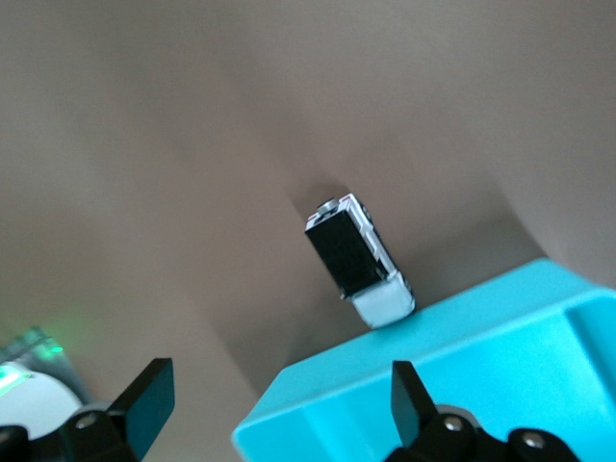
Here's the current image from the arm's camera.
Which side, right or left, should the arm veer to avoid clipping the turquoise bin at (500, 356)? Answer: left
If the turquoise bin at (500, 356) is the target, which direction of camera turn would correct the aim, left or right? Answer: right
